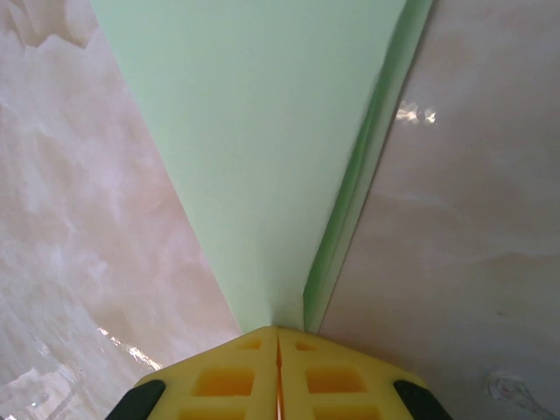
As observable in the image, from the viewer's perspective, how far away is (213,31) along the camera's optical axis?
0.252 ft

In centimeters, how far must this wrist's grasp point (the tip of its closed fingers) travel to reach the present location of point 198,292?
3.0

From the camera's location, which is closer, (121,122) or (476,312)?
(476,312)

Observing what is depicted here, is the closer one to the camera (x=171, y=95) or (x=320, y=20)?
(x=320, y=20)

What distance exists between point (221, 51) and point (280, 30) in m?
0.02

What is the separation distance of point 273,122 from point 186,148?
0.03 meters

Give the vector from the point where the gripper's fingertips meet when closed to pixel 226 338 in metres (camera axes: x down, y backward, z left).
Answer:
(0.002, -0.009, 0.017)

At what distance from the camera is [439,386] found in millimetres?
72

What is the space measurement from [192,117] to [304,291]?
5.1 cm

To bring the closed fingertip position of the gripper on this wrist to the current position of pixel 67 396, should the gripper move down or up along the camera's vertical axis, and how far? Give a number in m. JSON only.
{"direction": "down", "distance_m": 0.061}

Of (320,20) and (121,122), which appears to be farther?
(121,122)

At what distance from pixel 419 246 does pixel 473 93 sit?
29 mm

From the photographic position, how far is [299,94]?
7.0 centimetres

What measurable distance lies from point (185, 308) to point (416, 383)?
71 millimetres

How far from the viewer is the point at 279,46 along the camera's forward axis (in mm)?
69

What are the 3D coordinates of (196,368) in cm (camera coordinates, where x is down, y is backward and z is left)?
(3.1, -6.8, 1.7)

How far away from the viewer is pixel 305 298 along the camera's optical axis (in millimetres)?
83

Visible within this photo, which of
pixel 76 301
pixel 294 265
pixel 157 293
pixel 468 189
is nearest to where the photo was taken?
pixel 468 189

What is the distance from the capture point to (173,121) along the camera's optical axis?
9.0cm

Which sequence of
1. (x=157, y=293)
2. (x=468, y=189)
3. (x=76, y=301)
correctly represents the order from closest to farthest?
(x=468, y=189) → (x=157, y=293) → (x=76, y=301)

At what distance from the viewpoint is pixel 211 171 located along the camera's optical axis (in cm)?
8.8

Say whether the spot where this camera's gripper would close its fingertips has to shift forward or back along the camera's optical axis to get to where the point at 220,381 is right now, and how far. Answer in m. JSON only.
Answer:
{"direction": "back", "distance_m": 0.022}

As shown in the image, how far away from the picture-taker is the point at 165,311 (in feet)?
0.37

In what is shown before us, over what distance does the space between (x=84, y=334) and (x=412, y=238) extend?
148 mm

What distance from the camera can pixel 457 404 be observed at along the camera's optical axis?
7.1cm

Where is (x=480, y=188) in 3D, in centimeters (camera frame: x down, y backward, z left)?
(-0.4, -5.9, -3.4)

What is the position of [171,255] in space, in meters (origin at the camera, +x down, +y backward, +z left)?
(0.013, -0.105, 0.033)
